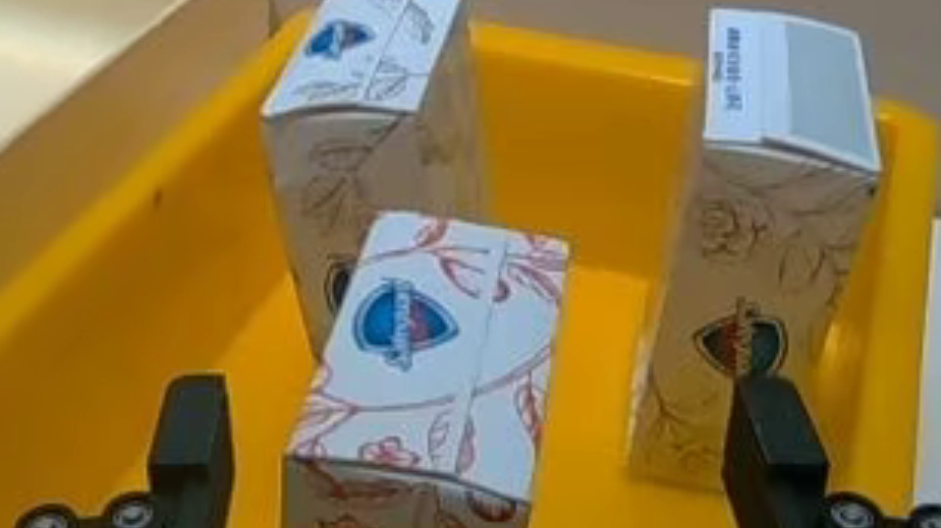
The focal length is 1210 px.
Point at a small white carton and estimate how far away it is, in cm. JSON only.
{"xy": [774, 212], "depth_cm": 23.8}
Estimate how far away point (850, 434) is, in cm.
21.8
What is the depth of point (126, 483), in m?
0.292
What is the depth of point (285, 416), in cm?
31.2
